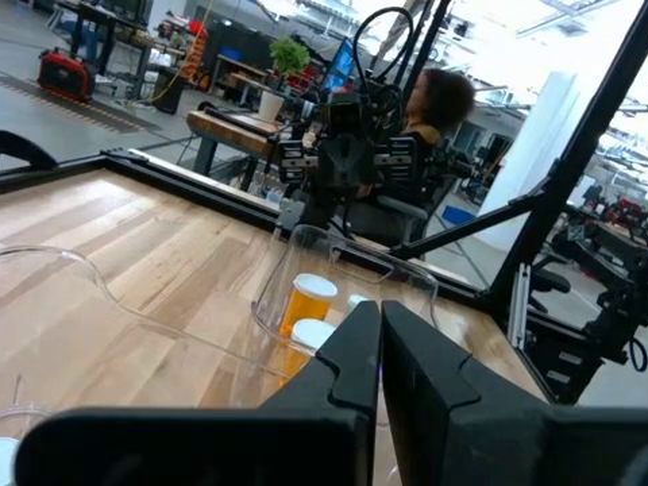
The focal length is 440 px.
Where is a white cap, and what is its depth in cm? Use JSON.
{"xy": [313, 285], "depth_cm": 44.7}
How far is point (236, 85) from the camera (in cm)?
476.3
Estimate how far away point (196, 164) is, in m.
1.826
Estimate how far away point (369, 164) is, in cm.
57.2
